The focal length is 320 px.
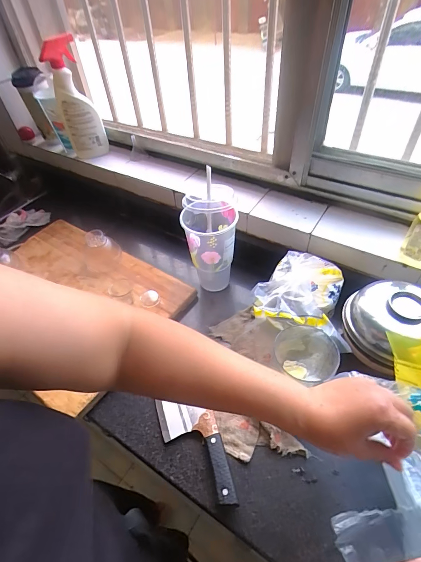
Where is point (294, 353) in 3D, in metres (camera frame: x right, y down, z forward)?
(0.132, 0.113, 0.495)

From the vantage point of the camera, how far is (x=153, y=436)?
0.499 meters

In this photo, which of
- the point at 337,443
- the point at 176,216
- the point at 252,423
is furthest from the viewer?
the point at 176,216

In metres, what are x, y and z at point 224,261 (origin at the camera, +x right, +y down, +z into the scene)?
(0.027, -0.039, 0.622)

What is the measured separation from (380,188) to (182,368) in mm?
540

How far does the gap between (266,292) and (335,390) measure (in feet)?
0.762

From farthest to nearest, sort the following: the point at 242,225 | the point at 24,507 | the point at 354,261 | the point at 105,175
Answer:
the point at 105,175, the point at 242,225, the point at 354,261, the point at 24,507

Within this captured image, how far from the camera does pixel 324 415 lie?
306mm

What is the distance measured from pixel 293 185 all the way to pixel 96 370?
57.9 centimetres

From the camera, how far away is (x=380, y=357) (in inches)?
19.01

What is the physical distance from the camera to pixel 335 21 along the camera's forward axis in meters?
0.472

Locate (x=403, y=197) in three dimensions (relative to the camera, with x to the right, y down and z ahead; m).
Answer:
(0.368, -0.161, 0.603)

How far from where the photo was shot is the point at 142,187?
813 millimetres

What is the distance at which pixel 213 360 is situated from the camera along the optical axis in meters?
0.317

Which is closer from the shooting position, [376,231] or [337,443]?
[337,443]

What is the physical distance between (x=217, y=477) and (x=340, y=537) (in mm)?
160

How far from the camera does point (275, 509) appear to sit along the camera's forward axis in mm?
427

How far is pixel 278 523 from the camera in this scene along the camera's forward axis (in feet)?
1.367

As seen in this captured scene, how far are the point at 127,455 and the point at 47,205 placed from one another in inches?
36.54

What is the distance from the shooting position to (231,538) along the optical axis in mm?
1015

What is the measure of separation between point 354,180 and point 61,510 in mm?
668

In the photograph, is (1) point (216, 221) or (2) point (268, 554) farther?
(1) point (216, 221)
